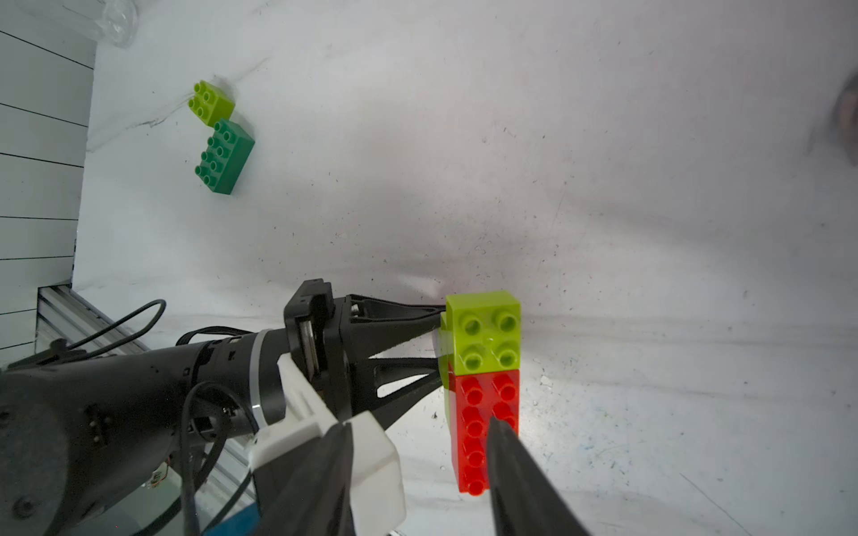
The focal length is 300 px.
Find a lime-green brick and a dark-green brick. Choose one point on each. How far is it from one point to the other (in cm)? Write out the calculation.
Lime-green brick: at (211, 101), depth ≈ 30.3 cm
Dark-green brick: at (225, 155), depth ≈ 29.9 cm
Difference in the image plane ≈ 5.4 cm
Depth difference = 30.3 − 29.9 = 0.4 cm
Distance = √(difference in the image plane² + depth difference²) = √(5.4² + 0.4²) = 5.4 cm
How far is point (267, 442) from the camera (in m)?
0.114
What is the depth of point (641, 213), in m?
0.199
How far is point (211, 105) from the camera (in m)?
0.305
